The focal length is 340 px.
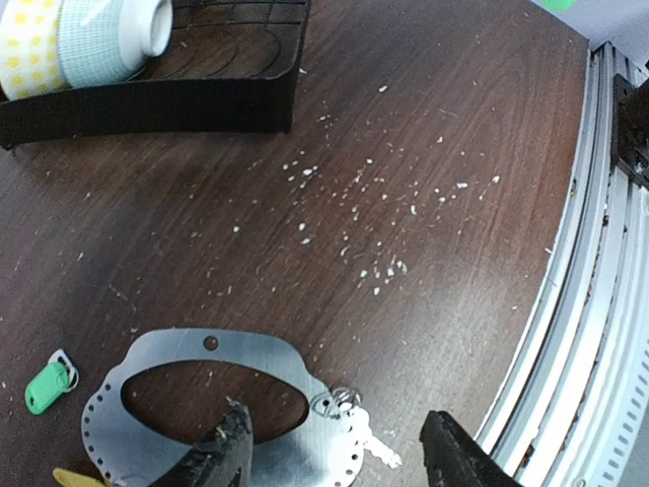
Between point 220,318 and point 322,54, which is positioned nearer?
point 220,318

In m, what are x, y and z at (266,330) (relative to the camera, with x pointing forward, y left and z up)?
(0.192, 0.040, -0.045)

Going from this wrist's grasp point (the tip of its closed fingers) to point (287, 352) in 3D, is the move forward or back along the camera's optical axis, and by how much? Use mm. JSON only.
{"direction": "forward", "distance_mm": 95}

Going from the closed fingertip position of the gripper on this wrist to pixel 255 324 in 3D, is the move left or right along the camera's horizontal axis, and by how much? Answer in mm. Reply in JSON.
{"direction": "left", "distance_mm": 47}

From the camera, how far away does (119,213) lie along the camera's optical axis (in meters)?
0.205

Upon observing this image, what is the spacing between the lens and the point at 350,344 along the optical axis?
194 mm

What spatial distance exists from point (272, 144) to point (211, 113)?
5.4cm

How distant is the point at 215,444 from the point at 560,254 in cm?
26.2

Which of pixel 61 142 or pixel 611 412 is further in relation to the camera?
pixel 61 142

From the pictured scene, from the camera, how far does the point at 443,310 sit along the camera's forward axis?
205 millimetres

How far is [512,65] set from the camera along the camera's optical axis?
29.2 cm

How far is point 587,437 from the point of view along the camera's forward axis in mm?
181

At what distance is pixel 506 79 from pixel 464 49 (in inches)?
2.08

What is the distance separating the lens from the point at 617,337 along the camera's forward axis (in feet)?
0.683

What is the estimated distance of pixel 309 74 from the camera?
255 mm

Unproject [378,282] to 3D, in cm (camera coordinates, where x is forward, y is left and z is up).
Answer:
(20.7, -2.7, -1.8)

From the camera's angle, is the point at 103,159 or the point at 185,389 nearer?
the point at 185,389

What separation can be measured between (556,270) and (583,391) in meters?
0.096

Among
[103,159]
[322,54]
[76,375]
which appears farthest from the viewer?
[322,54]

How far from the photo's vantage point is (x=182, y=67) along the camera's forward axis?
9.72 inches

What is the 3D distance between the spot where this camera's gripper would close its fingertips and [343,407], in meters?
0.095

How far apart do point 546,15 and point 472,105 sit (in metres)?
0.308

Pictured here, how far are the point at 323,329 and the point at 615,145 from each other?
14.04 inches

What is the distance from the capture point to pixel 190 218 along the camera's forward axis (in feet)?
0.685

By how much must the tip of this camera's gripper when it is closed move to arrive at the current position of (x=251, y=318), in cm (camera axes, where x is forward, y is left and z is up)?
(10.0, 4.9, 1.4)

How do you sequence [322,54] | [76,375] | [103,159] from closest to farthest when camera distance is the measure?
[76,375] < [103,159] < [322,54]

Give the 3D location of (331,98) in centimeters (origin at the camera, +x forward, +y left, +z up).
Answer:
(24.9, 0.2, 12.1)
